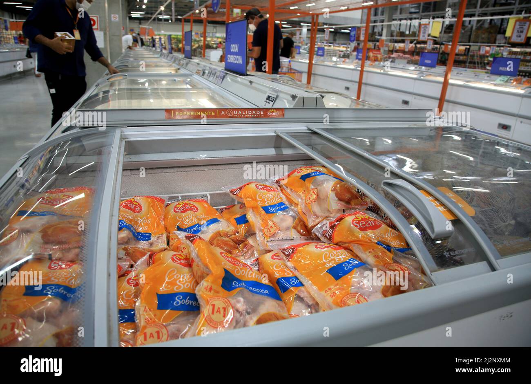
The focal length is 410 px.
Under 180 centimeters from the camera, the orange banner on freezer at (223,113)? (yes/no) yes
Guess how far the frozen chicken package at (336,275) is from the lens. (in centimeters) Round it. 81
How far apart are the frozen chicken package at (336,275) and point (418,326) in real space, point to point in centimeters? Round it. 19
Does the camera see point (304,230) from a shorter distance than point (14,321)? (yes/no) no
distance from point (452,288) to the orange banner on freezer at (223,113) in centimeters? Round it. 83
